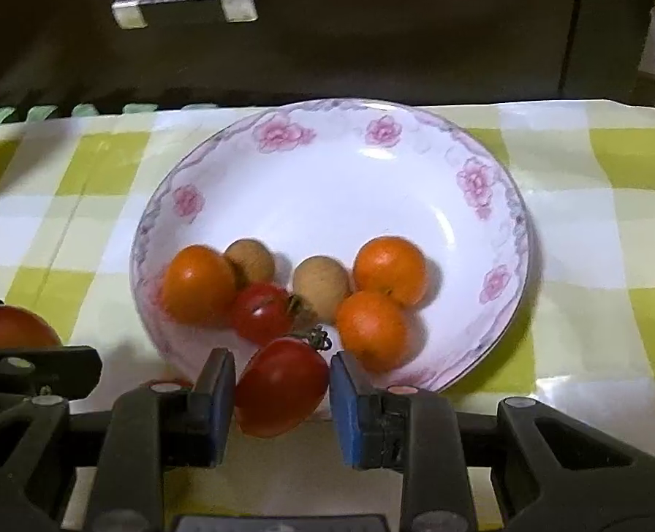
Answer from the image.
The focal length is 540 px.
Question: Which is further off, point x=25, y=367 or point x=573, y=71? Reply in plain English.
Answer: Point x=573, y=71 sits farther back.

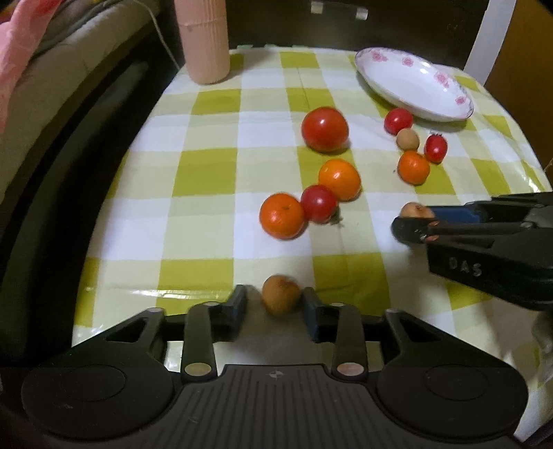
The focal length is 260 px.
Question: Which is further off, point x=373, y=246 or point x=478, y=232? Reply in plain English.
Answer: Point x=373, y=246 sits farther back.

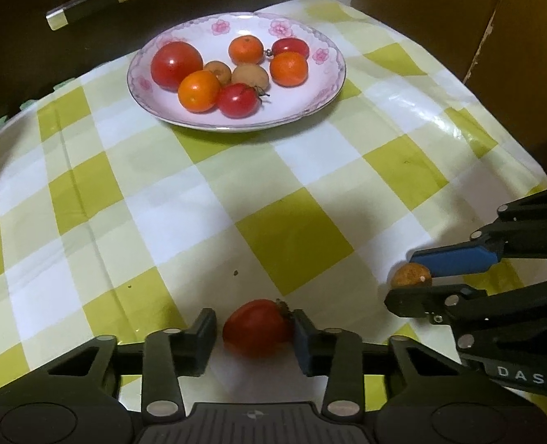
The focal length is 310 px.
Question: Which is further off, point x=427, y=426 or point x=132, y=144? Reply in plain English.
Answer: Point x=132, y=144 sits farther back.

